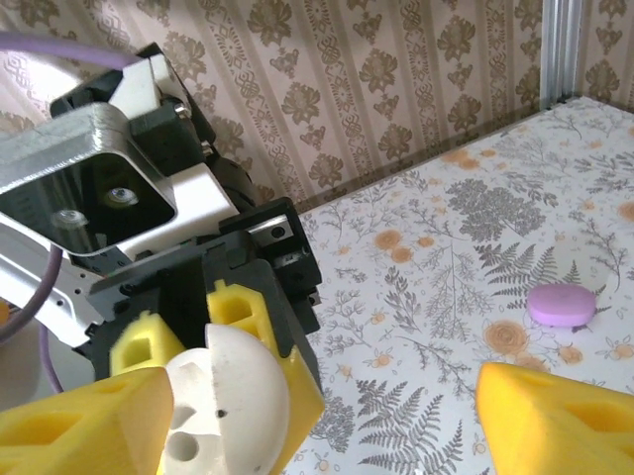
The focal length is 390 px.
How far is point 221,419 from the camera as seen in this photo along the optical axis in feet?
0.318

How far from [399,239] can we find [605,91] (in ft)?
1.507

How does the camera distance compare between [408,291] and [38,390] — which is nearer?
[408,291]

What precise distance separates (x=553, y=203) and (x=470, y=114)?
294mm

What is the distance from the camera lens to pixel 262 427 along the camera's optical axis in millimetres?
101

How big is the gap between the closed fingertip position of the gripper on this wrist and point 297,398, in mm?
34

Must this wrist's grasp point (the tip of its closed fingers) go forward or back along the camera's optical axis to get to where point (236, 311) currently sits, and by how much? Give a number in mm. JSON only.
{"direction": "forward", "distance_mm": 48}

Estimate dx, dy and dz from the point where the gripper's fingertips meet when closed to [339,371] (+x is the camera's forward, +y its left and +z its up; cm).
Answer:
(34.2, -2.1, -11.6)

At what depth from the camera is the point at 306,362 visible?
5.24 inches

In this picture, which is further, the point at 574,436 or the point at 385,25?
the point at 385,25

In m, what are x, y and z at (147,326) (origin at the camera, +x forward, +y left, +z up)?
(0.139, 0.062, -0.032)

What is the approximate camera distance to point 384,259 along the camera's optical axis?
0.540 meters

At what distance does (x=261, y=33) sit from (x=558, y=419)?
631mm

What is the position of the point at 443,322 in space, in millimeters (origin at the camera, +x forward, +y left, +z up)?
(437, -140, -96)

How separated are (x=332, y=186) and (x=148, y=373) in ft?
2.265

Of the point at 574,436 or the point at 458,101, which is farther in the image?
the point at 458,101

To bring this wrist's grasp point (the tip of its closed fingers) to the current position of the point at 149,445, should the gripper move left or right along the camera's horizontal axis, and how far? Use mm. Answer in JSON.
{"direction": "left", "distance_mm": 38}

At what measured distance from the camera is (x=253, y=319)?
134mm

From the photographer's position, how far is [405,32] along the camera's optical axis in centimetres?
62.7

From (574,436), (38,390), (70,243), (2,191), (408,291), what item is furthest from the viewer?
(38,390)

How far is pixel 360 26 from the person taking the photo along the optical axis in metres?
0.606

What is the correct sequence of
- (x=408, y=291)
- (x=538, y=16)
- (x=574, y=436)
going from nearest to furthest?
(x=574, y=436)
(x=408, y=291)
(x=538, y=16)

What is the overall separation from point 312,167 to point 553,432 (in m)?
0.684

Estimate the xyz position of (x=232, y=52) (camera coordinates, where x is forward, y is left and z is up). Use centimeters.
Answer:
(58.7, 13.4, 28.1)

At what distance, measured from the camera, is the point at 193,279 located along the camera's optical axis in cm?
16.2

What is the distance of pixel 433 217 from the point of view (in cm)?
57.1

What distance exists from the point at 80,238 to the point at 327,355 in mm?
365
